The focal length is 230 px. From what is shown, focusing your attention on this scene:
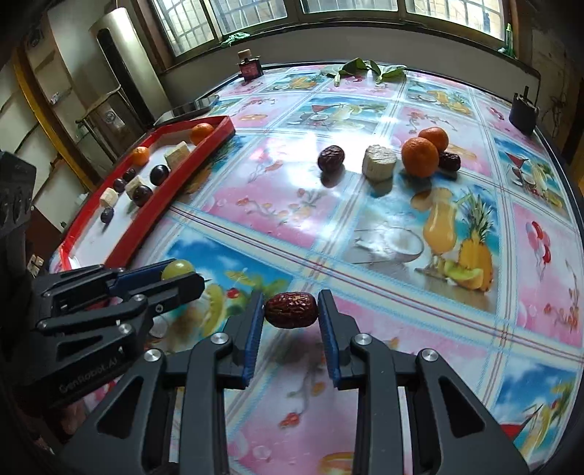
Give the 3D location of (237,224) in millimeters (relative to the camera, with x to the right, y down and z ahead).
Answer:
(-44, -15, 189)

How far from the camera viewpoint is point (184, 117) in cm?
40.6

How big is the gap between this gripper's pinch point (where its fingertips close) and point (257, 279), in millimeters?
37

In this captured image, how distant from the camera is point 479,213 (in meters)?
0.140

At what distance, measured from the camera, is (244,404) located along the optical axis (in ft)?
0.354

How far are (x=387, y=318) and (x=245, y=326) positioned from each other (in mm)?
85

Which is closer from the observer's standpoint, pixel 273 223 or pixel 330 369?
pixel 330 369

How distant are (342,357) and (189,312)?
12.4 centimetres

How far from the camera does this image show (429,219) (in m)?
0.150

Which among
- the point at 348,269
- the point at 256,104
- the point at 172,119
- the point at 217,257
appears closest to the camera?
the point at 348,269

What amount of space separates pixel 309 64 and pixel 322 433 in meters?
0.688

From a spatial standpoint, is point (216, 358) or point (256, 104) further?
point (256, 104)

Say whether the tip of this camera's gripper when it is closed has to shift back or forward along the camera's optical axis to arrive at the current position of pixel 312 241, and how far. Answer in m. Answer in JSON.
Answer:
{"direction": "forward", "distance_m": 0.033}

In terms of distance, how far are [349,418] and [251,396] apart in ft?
0.193

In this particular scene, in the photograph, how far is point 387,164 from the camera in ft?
0.538

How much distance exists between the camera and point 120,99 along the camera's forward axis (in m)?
1.095

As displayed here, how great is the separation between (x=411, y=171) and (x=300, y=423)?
0.672ft

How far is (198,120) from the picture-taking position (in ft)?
0.959

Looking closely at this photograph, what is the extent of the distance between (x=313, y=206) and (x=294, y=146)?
3.73 inches

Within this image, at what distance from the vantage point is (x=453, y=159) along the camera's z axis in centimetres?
16.0

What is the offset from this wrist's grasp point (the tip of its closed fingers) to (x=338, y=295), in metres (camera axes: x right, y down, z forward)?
(0.030, -0.002, 0.007)

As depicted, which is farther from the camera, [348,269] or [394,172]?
[394,172]

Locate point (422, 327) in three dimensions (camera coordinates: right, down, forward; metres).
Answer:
(0.080, 0.052, 0.111)

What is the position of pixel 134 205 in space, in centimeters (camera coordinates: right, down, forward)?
(-21.1, -4.9, 25.1)

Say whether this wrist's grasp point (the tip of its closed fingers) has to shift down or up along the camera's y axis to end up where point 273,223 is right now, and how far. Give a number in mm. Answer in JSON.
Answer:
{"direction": "up", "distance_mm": 50}

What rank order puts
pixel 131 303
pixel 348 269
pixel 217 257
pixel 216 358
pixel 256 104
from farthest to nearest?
pixel 256 104
pixel 217 257
pixel 348 269
pixel 131 303
pixel 216 358

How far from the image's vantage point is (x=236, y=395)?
4.41 inches
